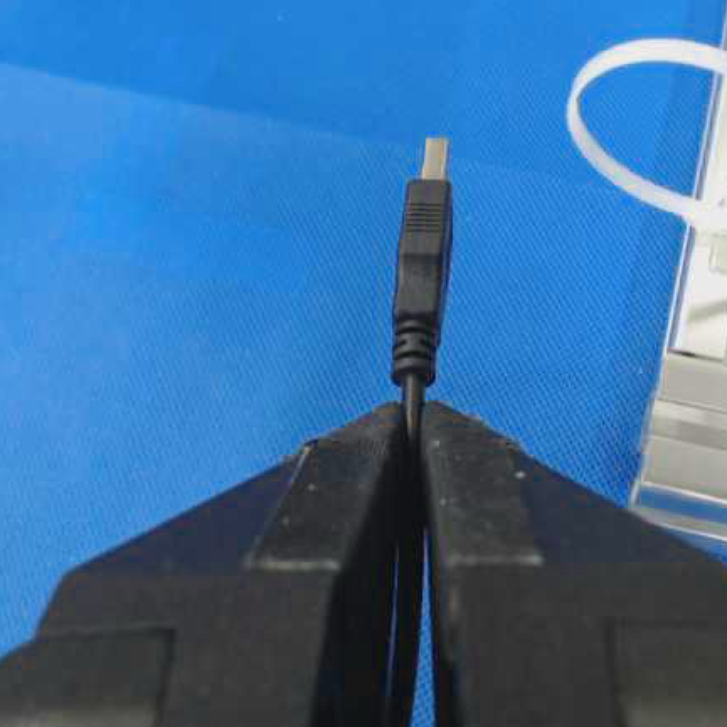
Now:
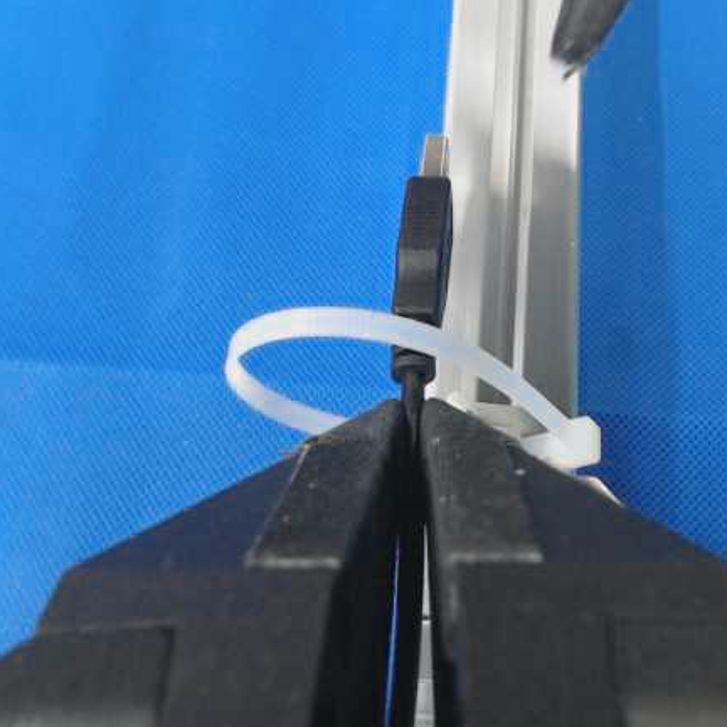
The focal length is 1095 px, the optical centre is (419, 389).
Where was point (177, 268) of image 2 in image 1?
[471, 75]
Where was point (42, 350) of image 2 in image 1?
[349, 127]
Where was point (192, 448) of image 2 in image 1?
[473, 221]
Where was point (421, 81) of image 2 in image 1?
out of view
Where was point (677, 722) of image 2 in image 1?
on the gripper
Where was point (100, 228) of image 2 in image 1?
[406, 34]
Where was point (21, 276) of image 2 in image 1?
[334, 65]
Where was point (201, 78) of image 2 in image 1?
out of view
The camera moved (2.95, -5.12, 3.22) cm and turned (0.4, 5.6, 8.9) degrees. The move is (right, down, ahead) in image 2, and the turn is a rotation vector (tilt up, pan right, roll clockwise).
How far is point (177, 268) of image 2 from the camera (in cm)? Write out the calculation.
In image 1: (471, 75)
Lens distortion: small
With the camera's turn undone = (471, 75) rotated by (-0.4, -5.6, -8.9) degrees = (316, 87)
Shift in y = 87 − 268 = -181 px
Pixels from centre = 87 − 389 = -302 px
Depth = (focal length × move down − pixels from centre × move ahead) / shift = (1095 × (-5.12) − (-302) × 3.22) / (-181) = (-5606.4 − (-972.44)) / (-181) = -4633.96 / (-181) = 25.6 cm
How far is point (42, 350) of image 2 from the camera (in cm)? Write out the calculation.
In image 1: (349, 127)
Lens distortion: small
With the camera's turn undone = (349, 127) rotated by (-0.4, -5.6, -8.9) degrees = (201, 154)
Shift in y = 154 − 350 = -196 px
Pixels from centre = 154 − 389 = -235 px
Depth = (focal length × move down − pixels from centre × move ahead) / shift = (1095 × (-5.12) − (-235) × 3.22) / (-196) = (-5606.4 − (-756.7)) / (-196) = -4849.7 / (-196) = 24.7 cm
